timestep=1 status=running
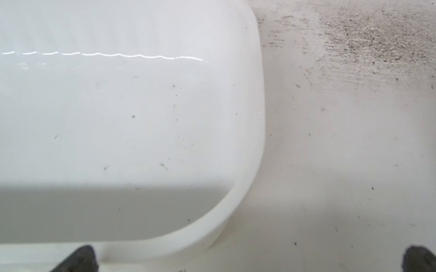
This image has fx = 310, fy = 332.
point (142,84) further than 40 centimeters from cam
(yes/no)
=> no
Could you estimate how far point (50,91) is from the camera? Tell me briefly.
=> 22.6 centimeters from the camera.
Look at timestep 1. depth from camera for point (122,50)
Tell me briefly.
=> 24.0 centimeters.
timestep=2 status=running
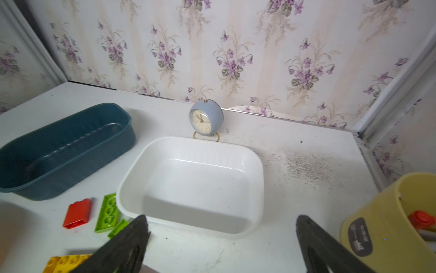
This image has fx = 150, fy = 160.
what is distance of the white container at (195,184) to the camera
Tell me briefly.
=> 33.0 centimeters.
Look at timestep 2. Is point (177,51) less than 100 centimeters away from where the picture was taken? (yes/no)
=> yes
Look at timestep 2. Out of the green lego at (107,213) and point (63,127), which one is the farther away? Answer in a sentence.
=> Point (63,127) is more distant.
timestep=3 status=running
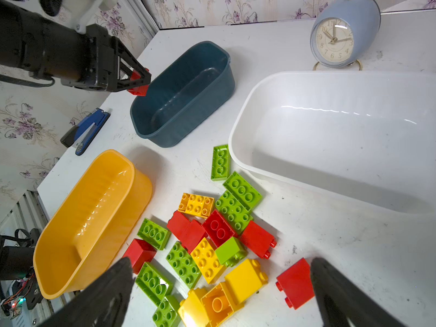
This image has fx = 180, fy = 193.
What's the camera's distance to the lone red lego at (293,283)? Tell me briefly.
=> About 20.0 centimeters.
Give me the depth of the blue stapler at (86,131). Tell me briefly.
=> 58.1 centimeters.
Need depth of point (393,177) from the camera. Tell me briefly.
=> Somewhere near 22.5 centimeters.
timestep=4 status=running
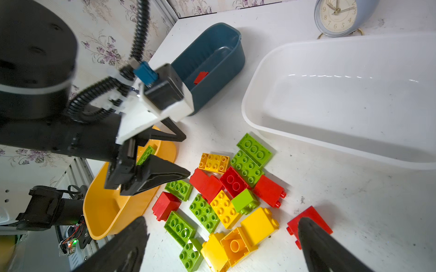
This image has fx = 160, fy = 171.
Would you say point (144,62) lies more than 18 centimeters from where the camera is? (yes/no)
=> no
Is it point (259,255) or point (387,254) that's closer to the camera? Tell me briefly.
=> Going with point (387,254).
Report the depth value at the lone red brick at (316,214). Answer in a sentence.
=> It's roughly 18.7 centimeters from the lens.
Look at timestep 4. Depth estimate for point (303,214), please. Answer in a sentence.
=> It's 19.3 centimeters away.
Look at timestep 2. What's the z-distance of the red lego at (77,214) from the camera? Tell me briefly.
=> Close to 28.0 centimeters.
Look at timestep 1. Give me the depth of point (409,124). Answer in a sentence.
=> I'd say 21.1 centimeters.
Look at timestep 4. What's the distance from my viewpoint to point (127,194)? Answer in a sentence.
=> It's about 19.9 centimeters away.
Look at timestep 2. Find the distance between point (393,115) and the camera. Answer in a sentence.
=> It's roughly 40.0 centimeters from the lens.
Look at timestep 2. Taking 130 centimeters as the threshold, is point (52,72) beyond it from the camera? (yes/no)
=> no
